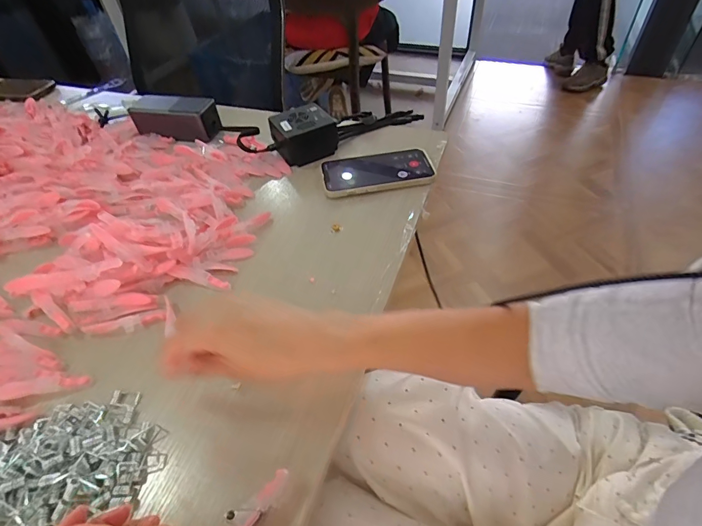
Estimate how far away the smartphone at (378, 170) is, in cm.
53.0
